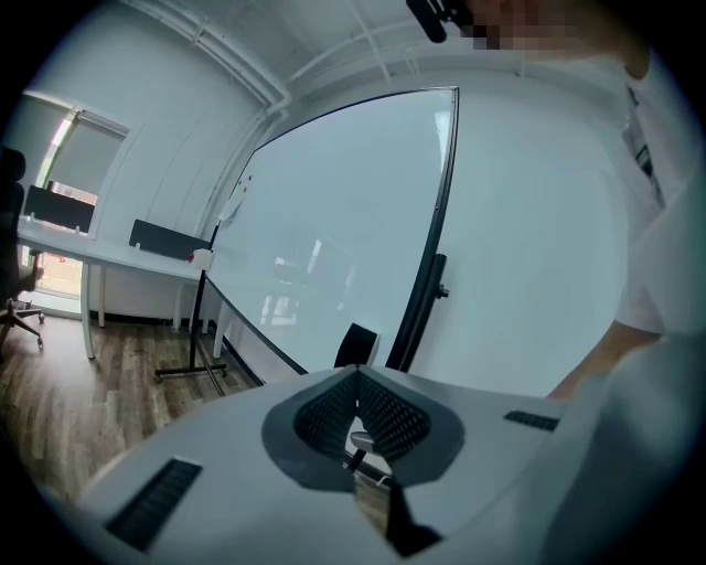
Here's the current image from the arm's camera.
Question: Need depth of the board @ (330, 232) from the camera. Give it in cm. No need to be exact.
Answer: 35 cm

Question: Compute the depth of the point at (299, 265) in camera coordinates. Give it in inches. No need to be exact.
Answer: 15 in

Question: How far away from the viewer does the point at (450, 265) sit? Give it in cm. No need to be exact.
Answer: 70 cm

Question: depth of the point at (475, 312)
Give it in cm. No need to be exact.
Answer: 62 cm

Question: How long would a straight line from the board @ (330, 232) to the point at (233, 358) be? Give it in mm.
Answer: 1781 mm

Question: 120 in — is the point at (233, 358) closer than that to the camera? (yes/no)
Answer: yes

